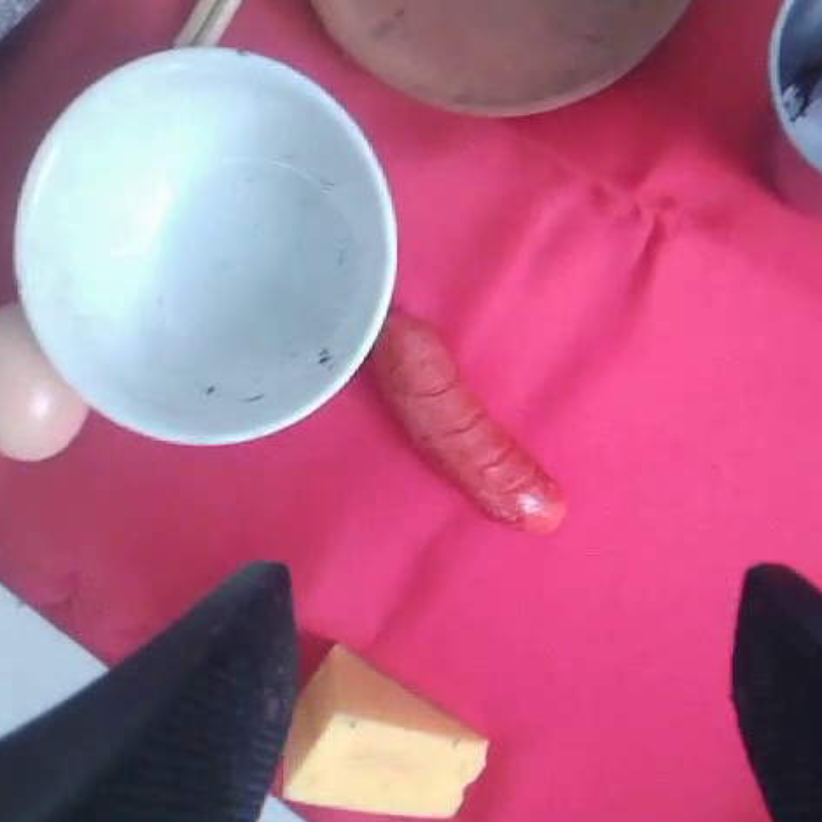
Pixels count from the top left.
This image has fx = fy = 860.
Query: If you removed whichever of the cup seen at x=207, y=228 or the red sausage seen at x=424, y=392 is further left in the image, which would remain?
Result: the red sausage
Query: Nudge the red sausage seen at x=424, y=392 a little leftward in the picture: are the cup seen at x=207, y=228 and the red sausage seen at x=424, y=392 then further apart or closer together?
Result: closer together
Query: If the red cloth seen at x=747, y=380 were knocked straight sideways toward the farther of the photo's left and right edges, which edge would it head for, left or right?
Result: left
